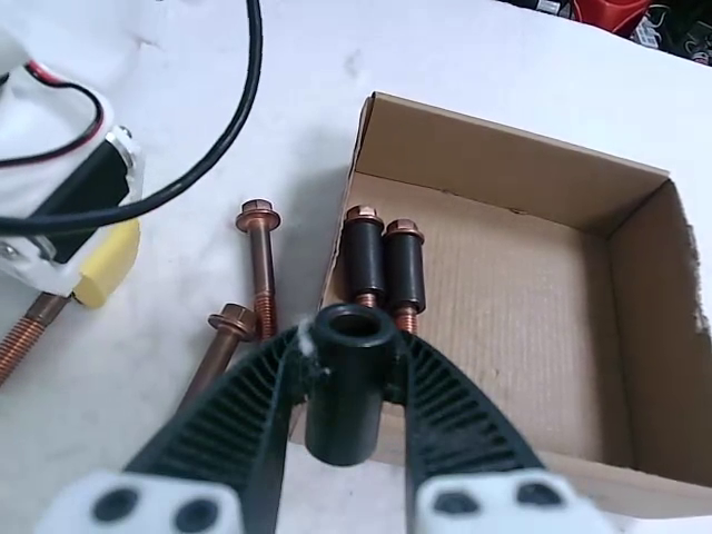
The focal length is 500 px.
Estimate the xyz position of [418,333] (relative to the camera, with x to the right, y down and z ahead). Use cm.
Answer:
(2.4, 3.0, 22.7)

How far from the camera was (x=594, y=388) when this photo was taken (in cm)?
23.0

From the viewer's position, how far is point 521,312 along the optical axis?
244mm

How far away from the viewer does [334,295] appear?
0.742 feet

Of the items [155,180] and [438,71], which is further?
[438,71]

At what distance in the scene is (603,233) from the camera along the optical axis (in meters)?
0.275

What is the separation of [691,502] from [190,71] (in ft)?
1.020

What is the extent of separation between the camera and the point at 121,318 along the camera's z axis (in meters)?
0.207

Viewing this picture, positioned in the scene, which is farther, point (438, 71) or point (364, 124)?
point (438, 71)

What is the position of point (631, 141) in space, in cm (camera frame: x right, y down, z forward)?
(17.4, -8.3, 33.2)

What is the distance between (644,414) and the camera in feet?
0.719

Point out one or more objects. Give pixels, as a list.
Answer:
- held sleeve (348, 401)

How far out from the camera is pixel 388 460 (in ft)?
0.626

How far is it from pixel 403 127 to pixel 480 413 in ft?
0.567

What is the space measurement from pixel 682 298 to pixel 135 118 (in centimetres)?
27.6

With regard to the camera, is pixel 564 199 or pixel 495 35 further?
pixel 495 35

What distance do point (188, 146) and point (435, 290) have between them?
0.482 feet

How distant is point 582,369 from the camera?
23.4 centimetres
